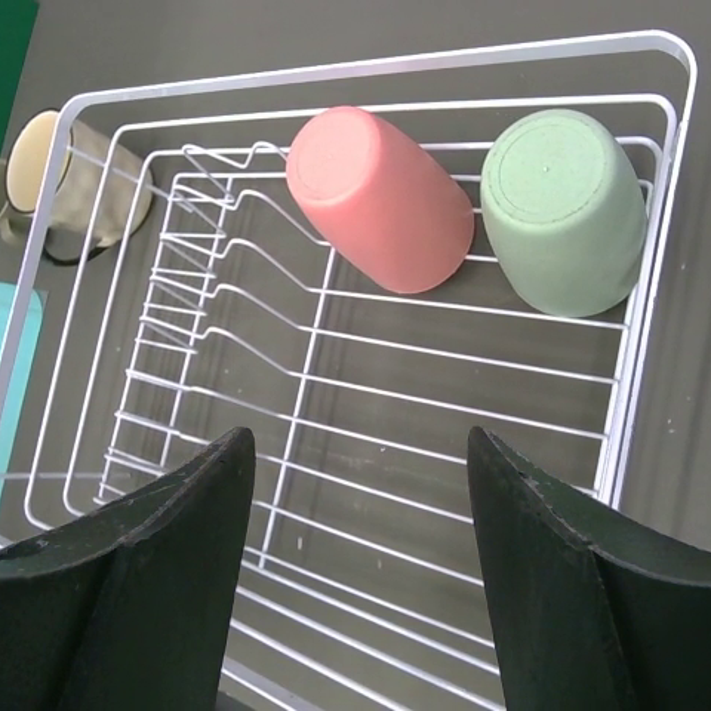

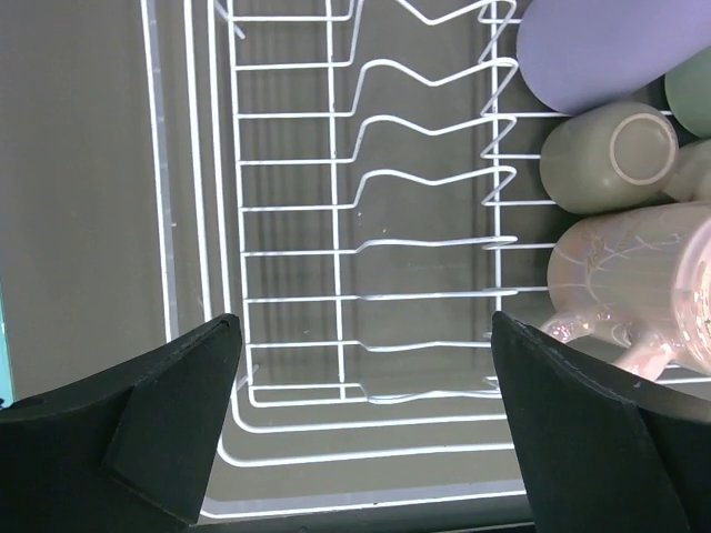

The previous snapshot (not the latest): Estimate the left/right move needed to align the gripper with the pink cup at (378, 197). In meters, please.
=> 0.006 metres to the right.
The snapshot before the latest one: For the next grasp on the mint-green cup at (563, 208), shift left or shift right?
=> Right.
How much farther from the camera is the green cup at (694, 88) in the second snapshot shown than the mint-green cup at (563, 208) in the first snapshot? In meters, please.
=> 0.055 metres.
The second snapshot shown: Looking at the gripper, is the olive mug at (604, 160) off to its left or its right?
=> Right.
